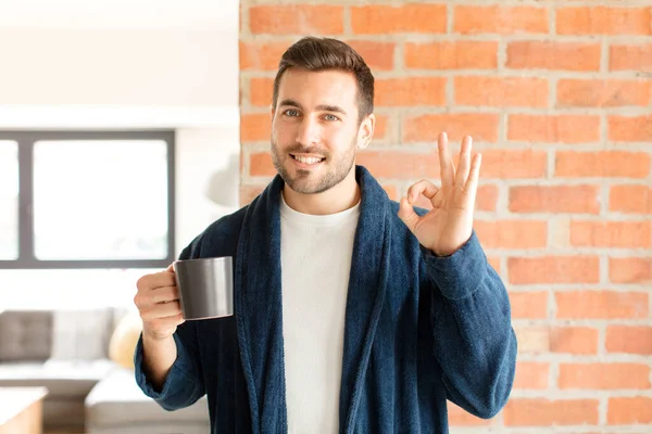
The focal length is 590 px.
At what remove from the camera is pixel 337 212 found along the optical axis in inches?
50.1

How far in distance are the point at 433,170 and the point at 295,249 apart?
17.1 inches

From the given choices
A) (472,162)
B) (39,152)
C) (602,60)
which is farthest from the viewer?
(39,152)

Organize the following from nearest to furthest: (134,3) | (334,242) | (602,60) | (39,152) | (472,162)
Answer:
(472,162) < (334,242) < (602,60) < (134,3) < (39,152)

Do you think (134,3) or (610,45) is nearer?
(610,45)

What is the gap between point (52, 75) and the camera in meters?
4.82

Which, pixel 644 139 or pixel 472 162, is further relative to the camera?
pixel 644 139

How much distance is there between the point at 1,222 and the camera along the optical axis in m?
5.82

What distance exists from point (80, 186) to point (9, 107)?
1.10 metres

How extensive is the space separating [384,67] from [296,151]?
414mm

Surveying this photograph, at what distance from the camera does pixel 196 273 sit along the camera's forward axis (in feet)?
3.17

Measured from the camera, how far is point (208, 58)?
16.1ft

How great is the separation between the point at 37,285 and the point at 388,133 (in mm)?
5282

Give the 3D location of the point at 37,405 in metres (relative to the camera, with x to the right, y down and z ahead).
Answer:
(-1.67, 1.09, 3.41)

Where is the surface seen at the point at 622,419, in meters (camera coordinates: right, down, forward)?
(0.75, 0.51, 1.49)

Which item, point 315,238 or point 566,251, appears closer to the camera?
point 315,238

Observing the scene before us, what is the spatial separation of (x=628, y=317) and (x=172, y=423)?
295 centimetres

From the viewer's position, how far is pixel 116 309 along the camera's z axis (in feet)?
16.1

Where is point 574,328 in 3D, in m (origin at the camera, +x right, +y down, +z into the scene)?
(0.62, 0.28, 1.48)

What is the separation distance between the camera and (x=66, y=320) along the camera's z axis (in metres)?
4.83

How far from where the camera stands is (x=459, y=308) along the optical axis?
1016 mm

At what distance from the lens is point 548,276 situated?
148cm

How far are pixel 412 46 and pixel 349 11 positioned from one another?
177 mm
